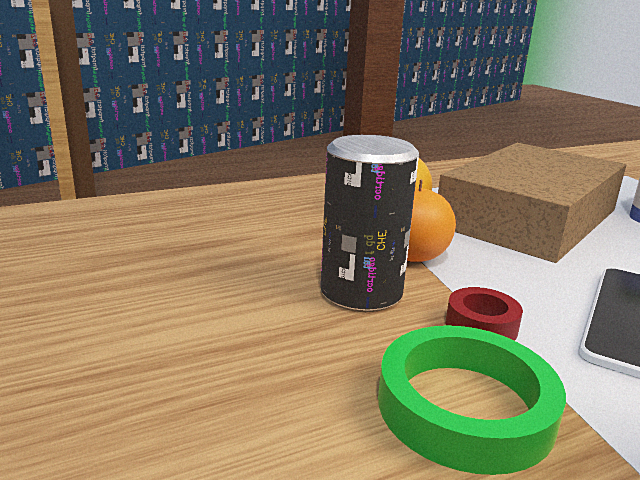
**Question:** How far does the can extend at its longest in cm? Answer in JSON.
**Answer:** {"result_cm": 13.2}

**Question:** Tell me how wide the can is. (Unit: cm) Answer in JSON.
**Answer:** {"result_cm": 6.3}

**Question:** depth check: the roll of tape at (463, 433) vs the can, which is farther
Answer in JSON.
**Answer:** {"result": "can"}

